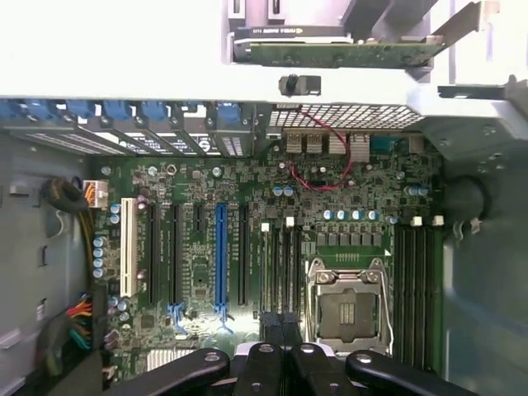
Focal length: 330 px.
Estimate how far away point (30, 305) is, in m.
0.22
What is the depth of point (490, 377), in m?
0.25
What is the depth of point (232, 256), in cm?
30.0
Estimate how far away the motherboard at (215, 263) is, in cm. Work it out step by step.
Actual span: about 31.1 cm
Opposite edges: (93, 269), (429, 253)
Span in pixels = sqrt((429 - 93)^2 + (269 - 253)^2) = 336 px
Distance = focal length * actual span / span in pixels = 330 * 31.1 / 336 = 30.5 cm
